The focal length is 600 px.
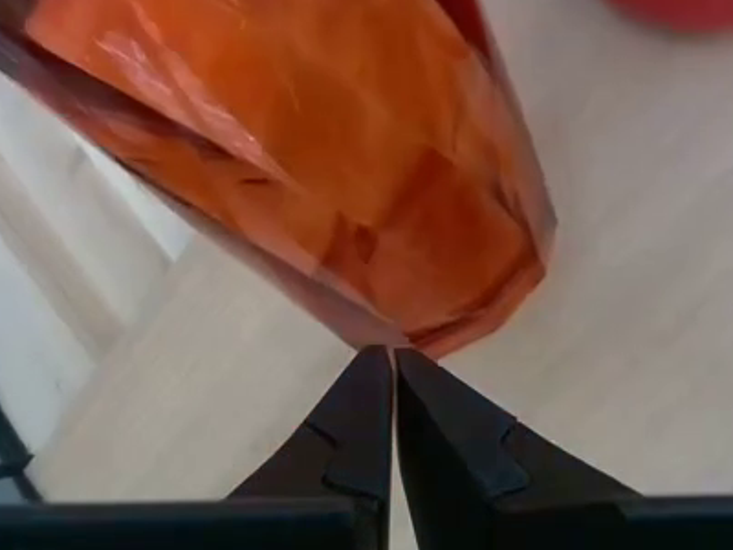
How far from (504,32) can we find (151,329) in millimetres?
170

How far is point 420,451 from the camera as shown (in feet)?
0.28

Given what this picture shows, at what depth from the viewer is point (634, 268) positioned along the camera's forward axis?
7.01 inches

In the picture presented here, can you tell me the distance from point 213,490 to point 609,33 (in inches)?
8.18

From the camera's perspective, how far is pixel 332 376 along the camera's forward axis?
210 mm

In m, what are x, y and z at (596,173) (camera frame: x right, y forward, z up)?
(0.069, 0.182, 0.031)

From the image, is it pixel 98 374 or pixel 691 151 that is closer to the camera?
pixel 691 151

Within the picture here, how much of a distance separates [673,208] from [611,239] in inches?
0.74

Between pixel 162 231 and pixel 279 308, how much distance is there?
10.7 centimetres

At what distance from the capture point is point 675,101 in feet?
0.57

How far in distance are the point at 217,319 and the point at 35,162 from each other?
0.18 meters

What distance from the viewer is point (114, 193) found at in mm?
303

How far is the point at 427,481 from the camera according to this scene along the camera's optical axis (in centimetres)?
8.3

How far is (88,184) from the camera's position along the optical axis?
31.0 cm

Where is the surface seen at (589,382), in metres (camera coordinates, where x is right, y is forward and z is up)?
(0.067, 0.181, -0.032)

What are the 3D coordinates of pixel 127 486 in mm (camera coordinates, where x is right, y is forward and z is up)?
(-97, 239, -86)

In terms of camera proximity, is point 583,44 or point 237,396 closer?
point 583,44

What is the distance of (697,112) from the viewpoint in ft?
0.57

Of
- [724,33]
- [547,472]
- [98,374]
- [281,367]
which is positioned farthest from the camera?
[98,374]

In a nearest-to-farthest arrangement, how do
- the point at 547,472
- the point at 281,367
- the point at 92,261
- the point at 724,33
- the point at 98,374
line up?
the point at 547,472 → the point at 724,33 → the point at 281,367 → the point at 98,374 → the point at 92,261

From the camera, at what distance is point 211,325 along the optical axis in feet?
0.74

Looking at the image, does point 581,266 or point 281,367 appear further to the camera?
point 281,367

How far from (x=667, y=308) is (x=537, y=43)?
90mm
